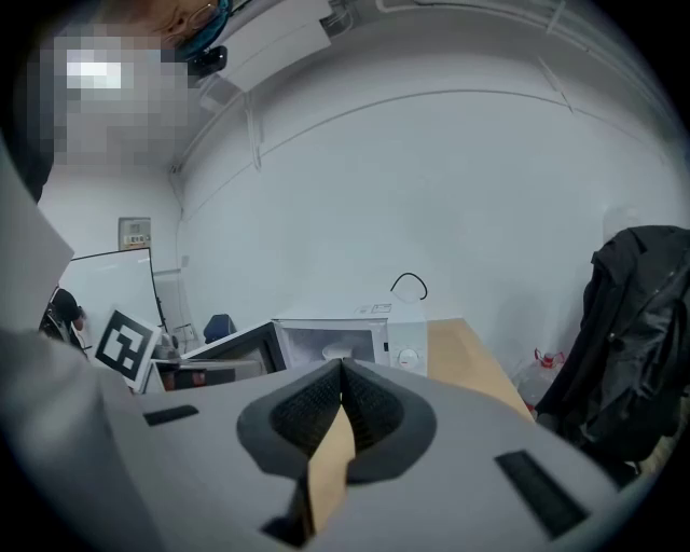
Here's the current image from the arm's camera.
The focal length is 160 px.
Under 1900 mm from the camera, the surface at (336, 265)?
Yes

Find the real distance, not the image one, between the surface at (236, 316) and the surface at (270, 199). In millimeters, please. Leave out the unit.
1089

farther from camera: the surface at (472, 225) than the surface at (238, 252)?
No

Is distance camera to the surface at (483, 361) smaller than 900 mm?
Yes

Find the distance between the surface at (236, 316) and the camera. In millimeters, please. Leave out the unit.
1350

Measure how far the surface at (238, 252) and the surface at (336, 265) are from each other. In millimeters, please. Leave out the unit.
899

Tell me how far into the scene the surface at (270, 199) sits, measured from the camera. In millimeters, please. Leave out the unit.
1048

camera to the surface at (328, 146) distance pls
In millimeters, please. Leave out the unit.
858

